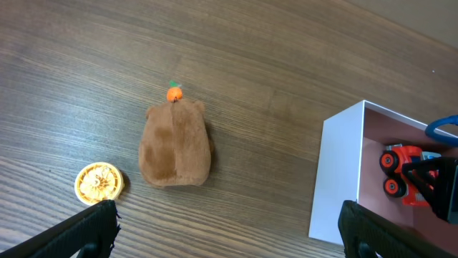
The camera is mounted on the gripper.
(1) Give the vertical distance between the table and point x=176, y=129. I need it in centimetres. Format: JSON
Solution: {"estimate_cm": 7.9}
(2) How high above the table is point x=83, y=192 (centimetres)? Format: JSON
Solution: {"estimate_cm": 2.3}
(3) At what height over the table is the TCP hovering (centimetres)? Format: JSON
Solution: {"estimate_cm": 23.1}
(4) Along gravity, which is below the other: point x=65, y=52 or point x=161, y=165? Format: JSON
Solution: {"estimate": "point x=65, y=52"}
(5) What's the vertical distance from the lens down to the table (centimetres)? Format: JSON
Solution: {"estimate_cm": 33.0}
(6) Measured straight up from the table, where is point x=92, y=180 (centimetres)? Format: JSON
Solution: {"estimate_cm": 2.4}
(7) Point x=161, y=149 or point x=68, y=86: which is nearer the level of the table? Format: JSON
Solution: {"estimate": "point x=68, y=86"}
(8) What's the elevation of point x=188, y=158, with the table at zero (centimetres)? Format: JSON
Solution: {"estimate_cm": 7.3}
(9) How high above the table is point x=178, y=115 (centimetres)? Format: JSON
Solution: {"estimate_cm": 7.3}
